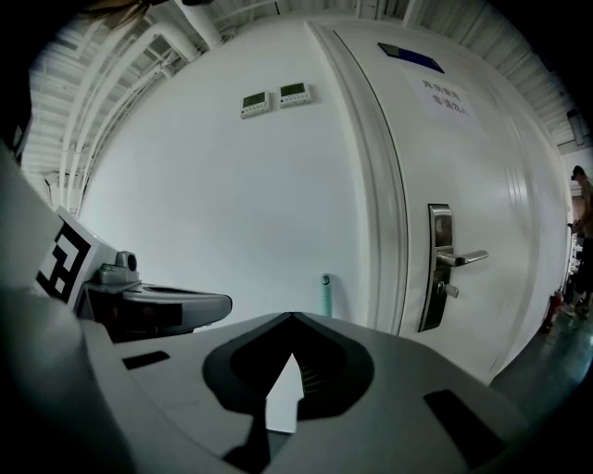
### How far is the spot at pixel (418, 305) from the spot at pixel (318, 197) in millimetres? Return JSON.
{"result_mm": 382}

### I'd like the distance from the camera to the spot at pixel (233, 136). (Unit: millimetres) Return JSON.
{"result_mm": 329}

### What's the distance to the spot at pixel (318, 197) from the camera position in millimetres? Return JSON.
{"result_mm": 306}

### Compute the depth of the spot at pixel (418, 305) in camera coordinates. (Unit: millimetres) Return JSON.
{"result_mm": 274}

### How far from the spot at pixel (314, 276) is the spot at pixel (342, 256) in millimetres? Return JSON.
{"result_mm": 78}

